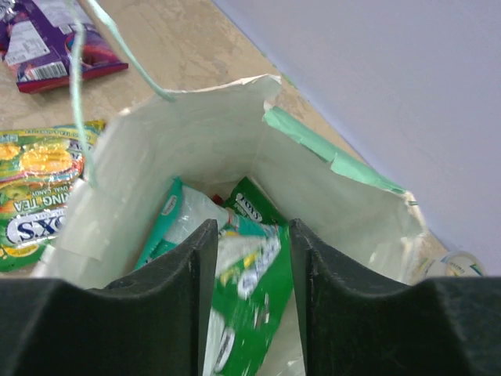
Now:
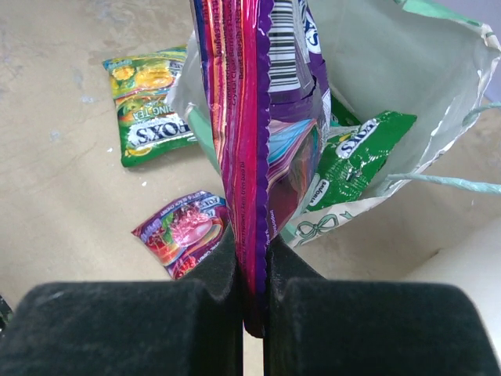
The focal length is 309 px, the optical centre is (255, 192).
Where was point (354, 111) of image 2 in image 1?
[277, 209]
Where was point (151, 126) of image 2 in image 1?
[39, 219]
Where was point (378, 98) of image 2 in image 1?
[301, 207]
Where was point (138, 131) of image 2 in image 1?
[21, 225]
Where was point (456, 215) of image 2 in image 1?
hidden
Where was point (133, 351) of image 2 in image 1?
on the gripper
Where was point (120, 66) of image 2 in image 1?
[1, 143]
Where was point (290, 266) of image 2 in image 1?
on the gripper
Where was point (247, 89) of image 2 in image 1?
moved
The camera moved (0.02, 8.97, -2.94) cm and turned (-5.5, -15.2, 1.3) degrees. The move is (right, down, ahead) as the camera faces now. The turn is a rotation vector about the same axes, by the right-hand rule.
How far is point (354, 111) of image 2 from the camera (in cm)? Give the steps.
In image 1: (277, 209)
Lens distortion: small
Corrected for the turn = (277, 209) rotated by (5.5, 15.2, -1.3) degrees = (363, 178)
Parallax in y = 178 - 111 = 67 px
Pixels from centre = 178 - 192 = -14 px
Depth = (focal length × move down - pixels from centre × move ahead) / parallax = (309 × 8.97 - (-14) × (-2.94)) / 67 = (2771.73 - 41.16) / 67 = 2730.57 / 67 = 40.8 cm
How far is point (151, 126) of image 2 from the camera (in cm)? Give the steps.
In image 1: (39, 219)
Lens distortion: small
Corrected for the turn = (39, 219) rotated by (5.5, 15.2, -1.3) degrees = (145, 191)
Parallax in y = 191 - 126 = 65 px
Pixels from centre = 191 - 192 = -1 px
Depth = (focal length × move down - pixels from centre × move ahead) / parallax = (309 × 8.97 - (-1) × (-2.94)) / 65 = (2771.73 - 2.94) / 65 = 2768.79 / 65 = 42.6 cm
